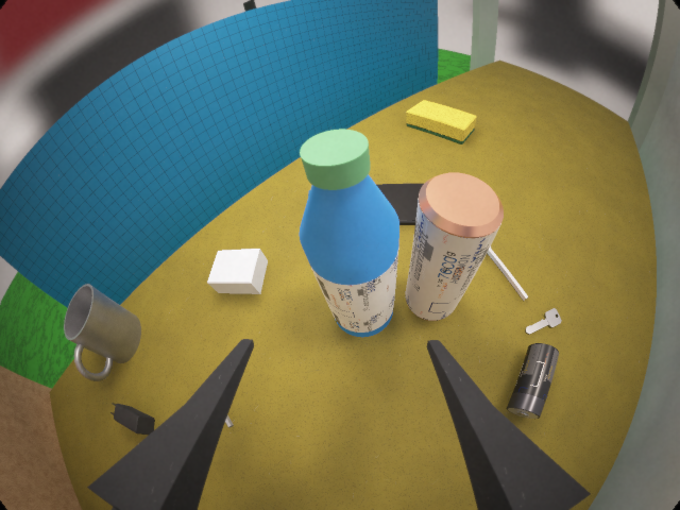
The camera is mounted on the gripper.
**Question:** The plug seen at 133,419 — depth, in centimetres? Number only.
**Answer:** 17.3

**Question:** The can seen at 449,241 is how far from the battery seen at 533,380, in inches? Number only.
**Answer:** 5.8

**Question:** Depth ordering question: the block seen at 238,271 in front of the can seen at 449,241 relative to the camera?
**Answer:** Nope.

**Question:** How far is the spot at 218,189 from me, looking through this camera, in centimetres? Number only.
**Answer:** 65.8

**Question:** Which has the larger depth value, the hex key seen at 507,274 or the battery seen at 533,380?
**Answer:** hex key

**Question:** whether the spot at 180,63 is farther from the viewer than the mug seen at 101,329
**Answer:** Yep.

